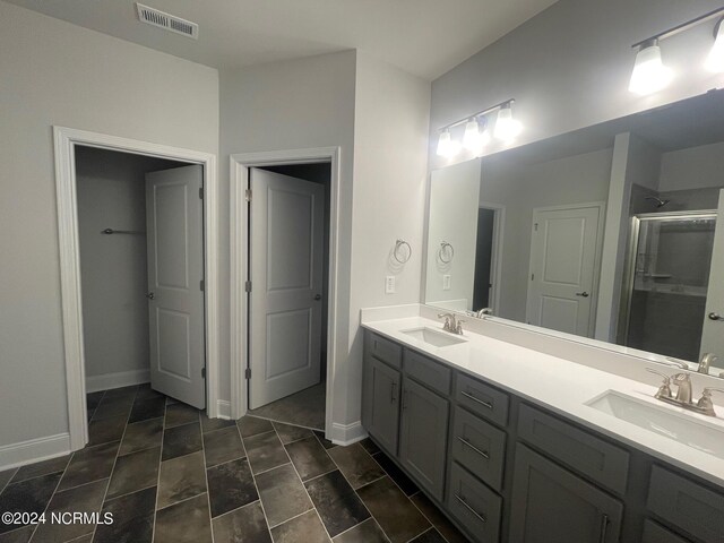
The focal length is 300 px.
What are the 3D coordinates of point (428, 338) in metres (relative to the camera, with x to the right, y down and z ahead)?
(0.47, 0.47, 2.12)

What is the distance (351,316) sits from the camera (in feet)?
6.88

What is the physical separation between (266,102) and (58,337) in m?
2.07

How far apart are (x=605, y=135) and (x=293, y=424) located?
2.66m

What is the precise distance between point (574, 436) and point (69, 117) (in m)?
3.04

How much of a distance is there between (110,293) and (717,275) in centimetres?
399

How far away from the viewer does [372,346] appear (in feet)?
6.66

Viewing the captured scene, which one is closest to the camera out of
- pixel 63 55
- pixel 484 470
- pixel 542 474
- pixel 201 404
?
pixel 542 474

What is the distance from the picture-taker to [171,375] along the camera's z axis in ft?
8.63

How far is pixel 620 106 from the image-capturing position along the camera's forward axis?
4.43 feet

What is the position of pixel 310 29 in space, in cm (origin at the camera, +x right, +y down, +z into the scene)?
(-31, -145, 181)

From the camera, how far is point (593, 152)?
148 cm

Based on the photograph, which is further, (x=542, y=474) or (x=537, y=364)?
(x=537, y=364)

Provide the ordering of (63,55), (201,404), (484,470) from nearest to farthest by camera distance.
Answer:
(484,470) → (63,55) → (201,404)

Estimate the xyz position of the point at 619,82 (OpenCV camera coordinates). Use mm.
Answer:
(1153, -849, 1351)

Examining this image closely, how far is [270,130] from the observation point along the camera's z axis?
2.17 metres

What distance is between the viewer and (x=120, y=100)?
1982 millimetres

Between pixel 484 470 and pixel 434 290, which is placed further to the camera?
pixel 434 290

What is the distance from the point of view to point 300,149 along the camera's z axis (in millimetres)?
2105

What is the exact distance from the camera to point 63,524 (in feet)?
4.84

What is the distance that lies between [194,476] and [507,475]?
1.73 meters

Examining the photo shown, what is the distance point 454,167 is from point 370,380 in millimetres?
1622

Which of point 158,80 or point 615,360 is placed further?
point 158,80
